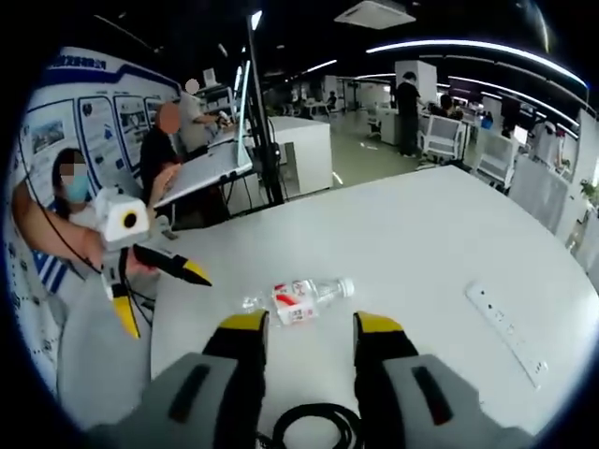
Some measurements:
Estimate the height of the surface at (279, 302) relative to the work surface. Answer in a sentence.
Measured up from the work surface, the surface at (279, 302) is at 55mm.
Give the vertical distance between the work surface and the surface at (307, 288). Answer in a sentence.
Measured up from the work surface, the surface at (307, 288) is at 55mm.
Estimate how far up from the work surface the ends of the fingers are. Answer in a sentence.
The tool tip's height over the work surface is 158mm.
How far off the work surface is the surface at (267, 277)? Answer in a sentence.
Relative to the work surface, the height of the surface at (267, 277) is 0mm.
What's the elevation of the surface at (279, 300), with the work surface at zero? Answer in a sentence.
Relative to the work surface, the height of the surface at (279, 300) is 56mm.
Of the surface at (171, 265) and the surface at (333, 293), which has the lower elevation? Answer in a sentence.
Of the surface at (171, 265) and the surface at (333, 293), the surface at (333, 293) is lower.
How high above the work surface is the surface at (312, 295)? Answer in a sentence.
Measured up from the work surface, the surface at (312, 295) is at 51mm.
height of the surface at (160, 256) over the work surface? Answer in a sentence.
Relative to the work surface, the height of the surface at (160, 256) is 135mm.
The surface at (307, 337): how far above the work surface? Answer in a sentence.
The surface at (307, 337) is 0mm above the work surface.
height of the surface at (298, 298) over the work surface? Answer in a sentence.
Relative to the work surface, the height of the surface at (298, 298) is 54mm.
